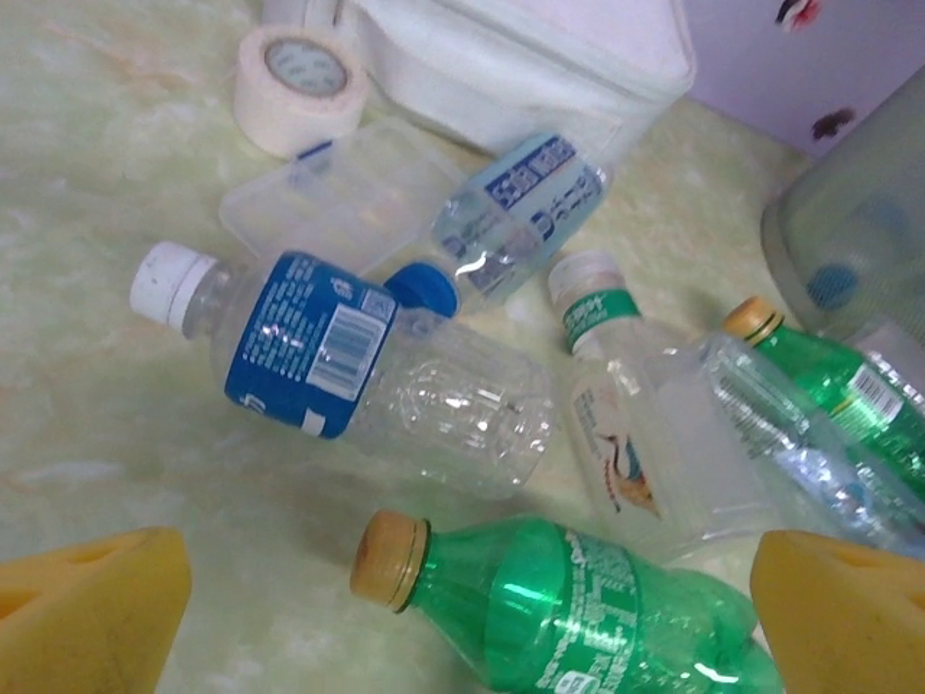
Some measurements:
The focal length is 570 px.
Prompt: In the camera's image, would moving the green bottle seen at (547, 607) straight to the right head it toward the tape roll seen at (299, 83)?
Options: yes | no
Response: no

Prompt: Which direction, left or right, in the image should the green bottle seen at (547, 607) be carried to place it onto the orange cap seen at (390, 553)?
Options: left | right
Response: left

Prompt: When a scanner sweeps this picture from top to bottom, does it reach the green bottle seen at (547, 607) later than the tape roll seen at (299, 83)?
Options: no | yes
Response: yes

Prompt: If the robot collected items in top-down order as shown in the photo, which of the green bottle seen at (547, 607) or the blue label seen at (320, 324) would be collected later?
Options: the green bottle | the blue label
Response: the green bottle

